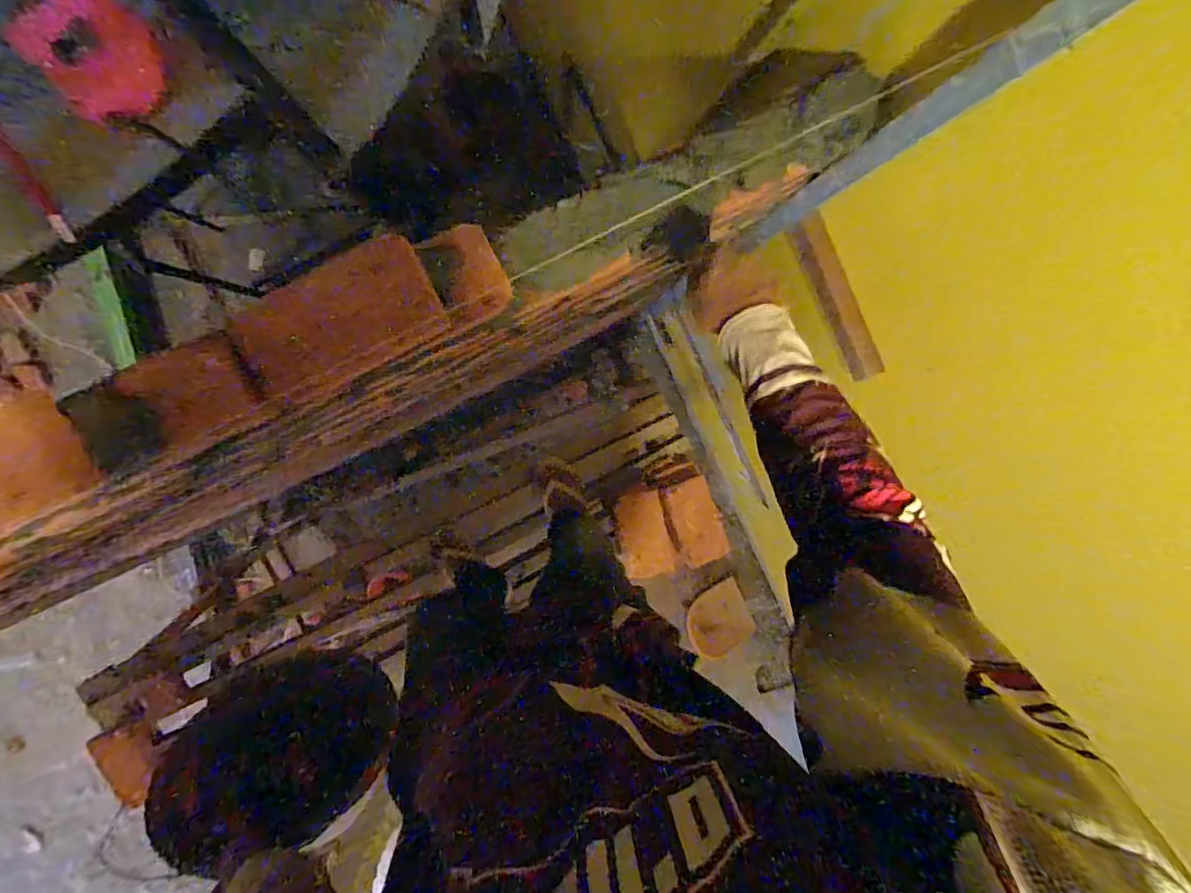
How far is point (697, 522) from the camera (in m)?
1.190
